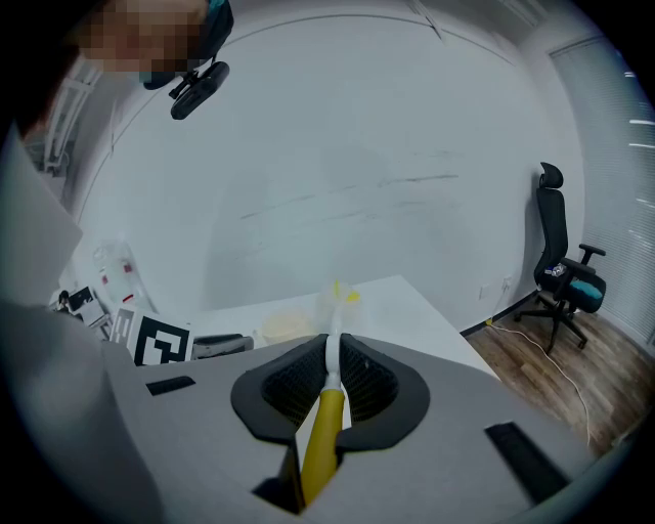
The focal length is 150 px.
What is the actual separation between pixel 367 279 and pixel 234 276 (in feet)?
2.156

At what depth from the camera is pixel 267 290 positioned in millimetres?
723

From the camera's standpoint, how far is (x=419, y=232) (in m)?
0.651

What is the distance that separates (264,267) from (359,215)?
19.22 inches

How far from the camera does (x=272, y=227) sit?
24.84 inches

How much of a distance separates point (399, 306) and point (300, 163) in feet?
2.009

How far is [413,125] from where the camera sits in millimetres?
498

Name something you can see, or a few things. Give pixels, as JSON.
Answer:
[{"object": "office chair", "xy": [560, 252]}]

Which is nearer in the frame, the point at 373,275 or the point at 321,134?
the point at 321,134

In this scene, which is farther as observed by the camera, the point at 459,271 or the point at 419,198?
the point at 459,271

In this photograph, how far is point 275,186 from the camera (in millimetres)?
579

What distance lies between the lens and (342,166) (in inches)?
22.08

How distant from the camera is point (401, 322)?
30.4 centimetres

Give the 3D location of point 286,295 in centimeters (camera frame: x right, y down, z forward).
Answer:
(-23.3, 17.6, 73.2)

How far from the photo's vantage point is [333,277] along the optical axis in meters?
0.709

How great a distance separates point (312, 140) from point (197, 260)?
81.2 centimetres

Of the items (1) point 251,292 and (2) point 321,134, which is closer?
(2) point 321,134

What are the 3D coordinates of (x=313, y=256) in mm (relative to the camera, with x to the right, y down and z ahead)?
(-86, -14, 675)
